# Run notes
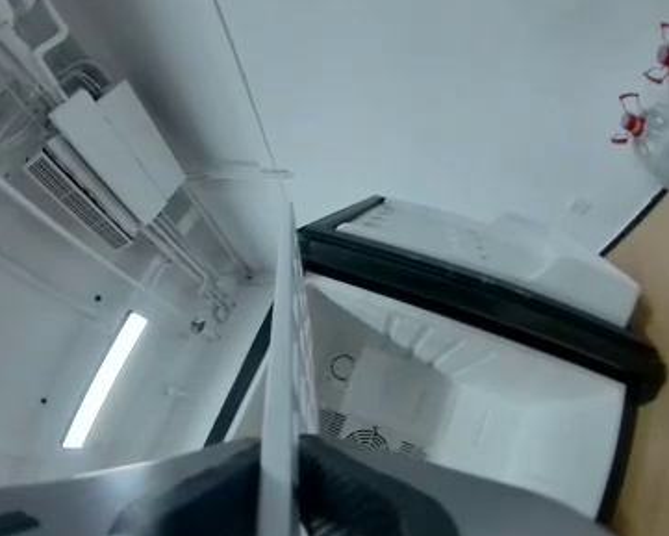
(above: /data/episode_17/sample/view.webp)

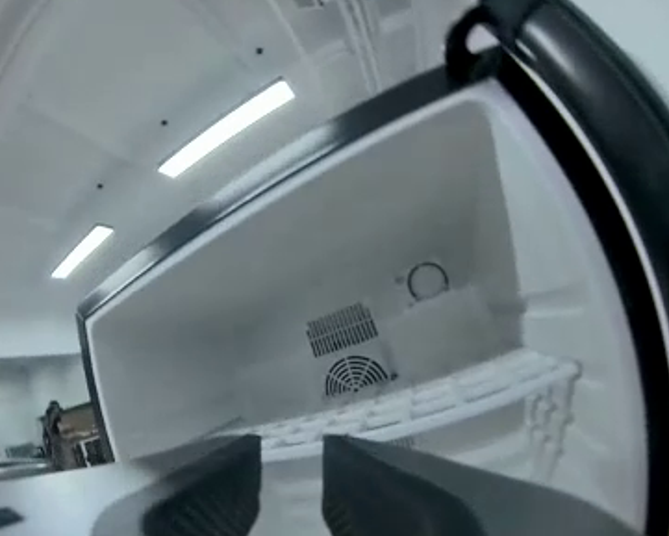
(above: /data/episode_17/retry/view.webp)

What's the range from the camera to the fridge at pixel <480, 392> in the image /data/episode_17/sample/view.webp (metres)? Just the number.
0.43
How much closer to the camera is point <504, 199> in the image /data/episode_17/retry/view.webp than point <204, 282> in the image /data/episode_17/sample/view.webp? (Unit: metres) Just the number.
2.67
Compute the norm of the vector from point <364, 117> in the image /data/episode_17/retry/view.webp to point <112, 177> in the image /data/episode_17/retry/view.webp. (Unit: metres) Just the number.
3.28
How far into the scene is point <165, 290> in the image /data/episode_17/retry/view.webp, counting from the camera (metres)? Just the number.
0.20
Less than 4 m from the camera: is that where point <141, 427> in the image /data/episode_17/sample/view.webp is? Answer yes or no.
yes
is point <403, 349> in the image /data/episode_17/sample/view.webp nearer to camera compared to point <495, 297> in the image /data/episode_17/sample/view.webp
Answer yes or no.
no
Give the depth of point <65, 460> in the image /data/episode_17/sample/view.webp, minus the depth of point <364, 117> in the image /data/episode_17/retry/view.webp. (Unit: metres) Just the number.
1.37
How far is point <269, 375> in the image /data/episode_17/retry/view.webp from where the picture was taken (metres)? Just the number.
0.37
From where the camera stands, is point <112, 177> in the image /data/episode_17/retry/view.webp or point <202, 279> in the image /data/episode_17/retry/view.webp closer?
point <202, 279> in the image /data/episode_17/retry/view.webp
